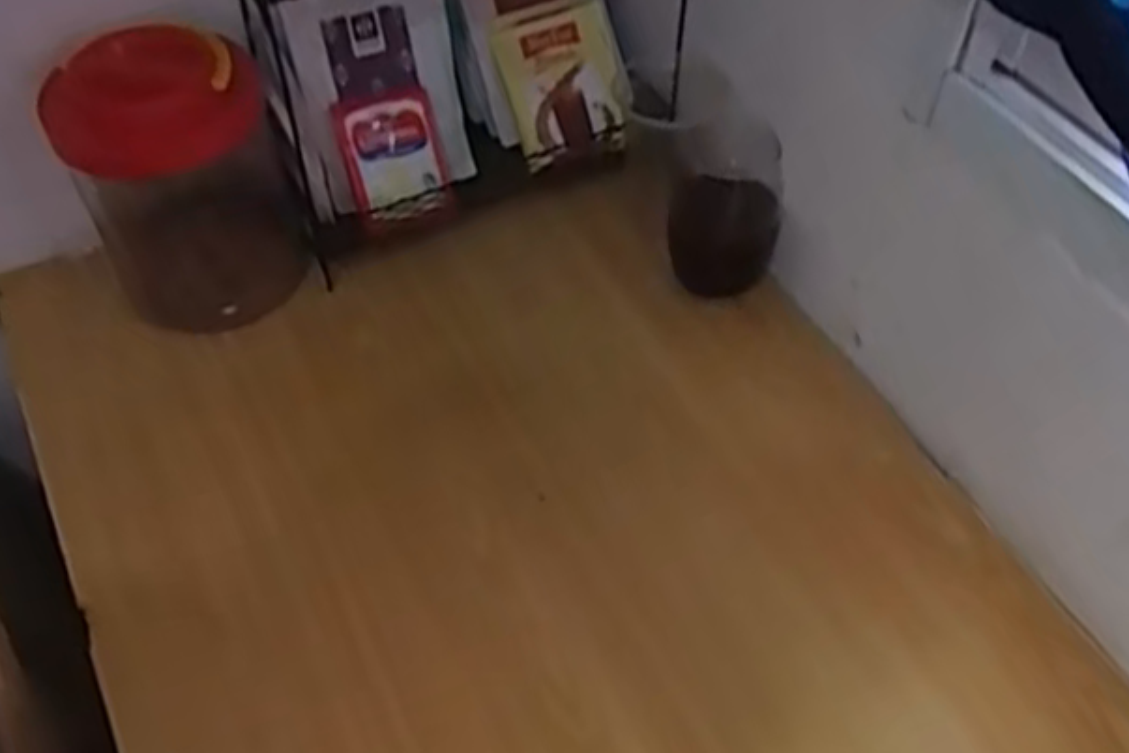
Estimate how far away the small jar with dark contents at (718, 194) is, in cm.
78.6
